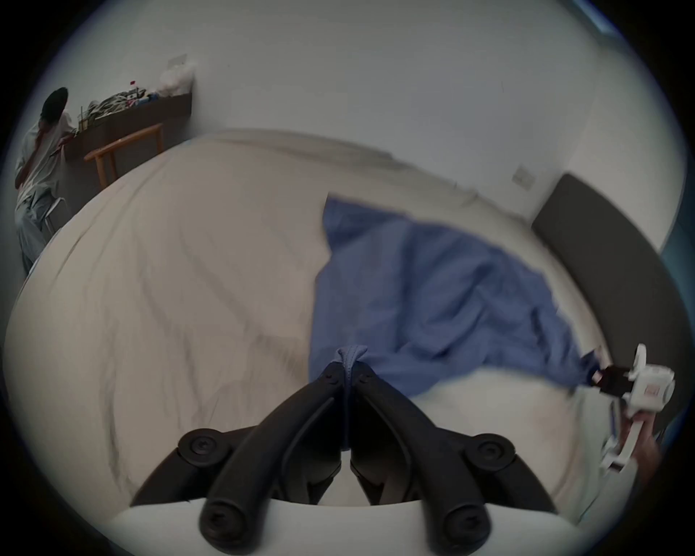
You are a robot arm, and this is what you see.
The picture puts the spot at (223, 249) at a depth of 25 cm.
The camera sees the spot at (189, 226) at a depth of 26 cm.
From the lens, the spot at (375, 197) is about 50 cm away.
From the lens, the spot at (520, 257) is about 55 cm away.
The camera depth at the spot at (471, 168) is 87 cm.
